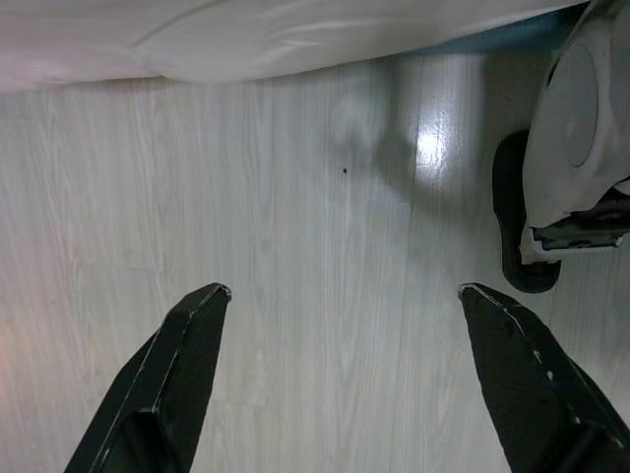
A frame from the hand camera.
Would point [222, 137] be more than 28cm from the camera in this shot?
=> Yes
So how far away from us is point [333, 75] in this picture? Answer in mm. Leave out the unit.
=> 521
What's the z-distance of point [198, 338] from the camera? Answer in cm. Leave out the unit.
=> 8.7
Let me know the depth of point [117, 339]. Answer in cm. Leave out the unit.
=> 68.5
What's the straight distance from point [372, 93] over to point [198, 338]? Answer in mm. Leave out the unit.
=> 486
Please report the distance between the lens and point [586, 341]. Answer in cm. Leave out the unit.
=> 53.5
